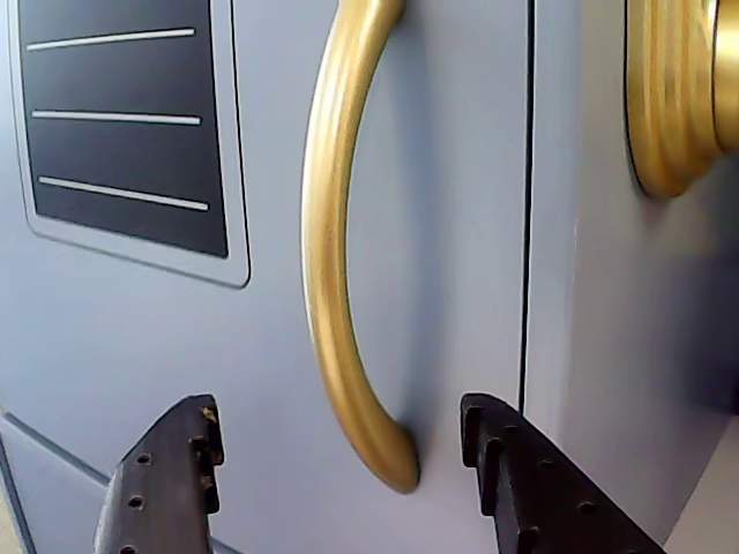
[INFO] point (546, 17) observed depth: 14.1 centimeters
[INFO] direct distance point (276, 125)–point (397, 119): 3.6 centimeters
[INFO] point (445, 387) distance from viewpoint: 18.3 centimeters
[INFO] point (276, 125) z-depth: 18.8 centimeters
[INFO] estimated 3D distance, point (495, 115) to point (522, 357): 5.4 centimeters
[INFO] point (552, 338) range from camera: 16.7 centimeters
